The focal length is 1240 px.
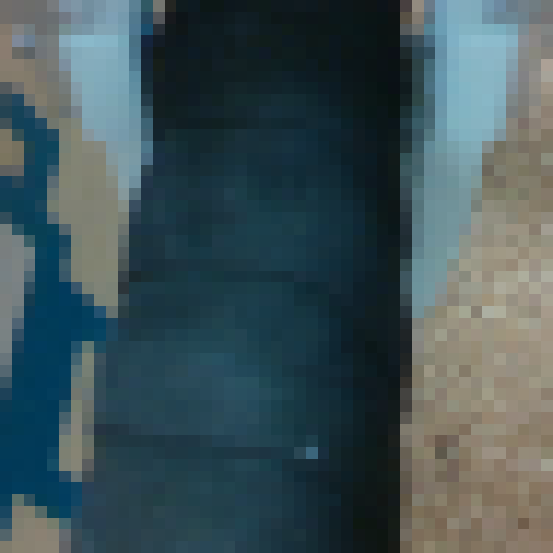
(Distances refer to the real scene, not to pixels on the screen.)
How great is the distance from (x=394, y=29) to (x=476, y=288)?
0.144 meters

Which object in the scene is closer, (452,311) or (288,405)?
(288,405)

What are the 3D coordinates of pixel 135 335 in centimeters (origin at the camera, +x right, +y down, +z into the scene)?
(-1.4, 0.6, 12.4)

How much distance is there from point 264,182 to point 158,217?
1.2cm

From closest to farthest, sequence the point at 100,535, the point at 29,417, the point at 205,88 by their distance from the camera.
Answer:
the point at 100,535 → the point at 205,88 → the point at 29,417

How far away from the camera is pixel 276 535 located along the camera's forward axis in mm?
109

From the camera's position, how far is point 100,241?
233 millimetres

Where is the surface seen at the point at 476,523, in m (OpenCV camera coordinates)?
(0.042, 0.052, 0.260)

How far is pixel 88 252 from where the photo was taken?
0.749 ft

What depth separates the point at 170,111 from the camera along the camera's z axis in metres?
0.142

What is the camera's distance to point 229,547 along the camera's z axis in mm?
108

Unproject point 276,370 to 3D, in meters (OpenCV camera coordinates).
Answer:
(0.000, 0.009, 0.117)

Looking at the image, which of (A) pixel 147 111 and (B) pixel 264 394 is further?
(A) pixel 147 111

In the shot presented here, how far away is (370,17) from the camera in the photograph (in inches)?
5.81

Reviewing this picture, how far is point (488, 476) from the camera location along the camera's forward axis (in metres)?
0.264

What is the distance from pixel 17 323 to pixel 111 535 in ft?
0.326

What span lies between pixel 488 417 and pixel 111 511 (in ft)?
0.554

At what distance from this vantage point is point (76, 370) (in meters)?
0.219

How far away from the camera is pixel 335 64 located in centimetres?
14.0

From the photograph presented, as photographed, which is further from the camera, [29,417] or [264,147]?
[29,417]

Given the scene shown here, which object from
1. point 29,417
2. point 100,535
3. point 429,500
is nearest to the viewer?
point 100,535

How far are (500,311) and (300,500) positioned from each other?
17.9 centimetres

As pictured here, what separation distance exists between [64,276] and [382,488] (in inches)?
4.49
